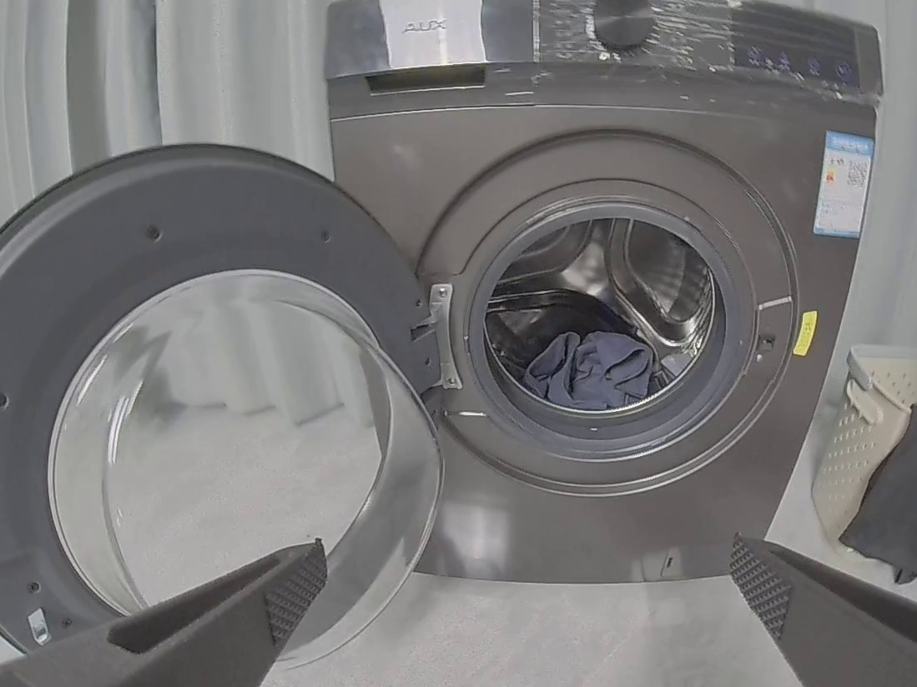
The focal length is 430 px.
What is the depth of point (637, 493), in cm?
56.6
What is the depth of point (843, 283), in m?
0.432
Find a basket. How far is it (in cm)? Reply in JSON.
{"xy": [873, 438], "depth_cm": 58.2}
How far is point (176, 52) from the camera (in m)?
0.747
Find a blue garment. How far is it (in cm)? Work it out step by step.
Pixel: (583, 372)
Edges: (526, 370), (652, 370)
Span in the image = 652 - 526 = 126 px
Real span ≈ 20.2 cm
Distance from the camera = focal length × real span / span in the image = 430 × 20.2 / 126 = 68.9 cm
